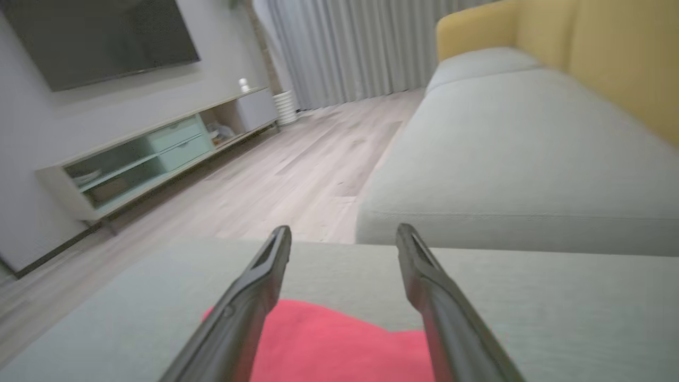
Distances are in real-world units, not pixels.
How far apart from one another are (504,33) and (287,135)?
2057 mm

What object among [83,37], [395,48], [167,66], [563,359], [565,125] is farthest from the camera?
[395,48]

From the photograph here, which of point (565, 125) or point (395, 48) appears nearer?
point (565, 125)

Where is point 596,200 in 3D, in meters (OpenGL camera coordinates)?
(0.356, 0.016, -0.349)

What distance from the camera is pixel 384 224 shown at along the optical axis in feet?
1.567

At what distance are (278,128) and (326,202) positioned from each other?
205.0 centimetres

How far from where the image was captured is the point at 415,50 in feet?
9.711

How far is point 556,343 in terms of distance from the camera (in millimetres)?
186

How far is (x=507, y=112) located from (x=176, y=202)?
1.973 meters

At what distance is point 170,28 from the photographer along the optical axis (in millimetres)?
2069

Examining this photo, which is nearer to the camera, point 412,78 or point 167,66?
point 167,66

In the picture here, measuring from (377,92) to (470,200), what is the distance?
3.305 meters

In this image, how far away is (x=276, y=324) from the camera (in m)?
0.195

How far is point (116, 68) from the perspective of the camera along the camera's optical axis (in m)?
1.741

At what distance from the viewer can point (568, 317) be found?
0.203 m

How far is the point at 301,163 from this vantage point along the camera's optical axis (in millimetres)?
1858

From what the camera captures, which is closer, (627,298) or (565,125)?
(627,298)

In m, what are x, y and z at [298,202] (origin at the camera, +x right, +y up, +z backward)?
(-0.215, 0.047, -1.346)

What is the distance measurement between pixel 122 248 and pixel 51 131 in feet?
2.923

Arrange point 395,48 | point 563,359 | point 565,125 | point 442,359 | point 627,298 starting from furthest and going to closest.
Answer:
1. point 395,48
2. point 565,125
3. point 627,298
4. point 563,359
5. point 442,359

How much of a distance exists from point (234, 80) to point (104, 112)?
1.357 m

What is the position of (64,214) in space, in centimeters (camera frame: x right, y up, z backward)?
(-179.9, -1.3, -163.2)

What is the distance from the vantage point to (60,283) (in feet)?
4.171
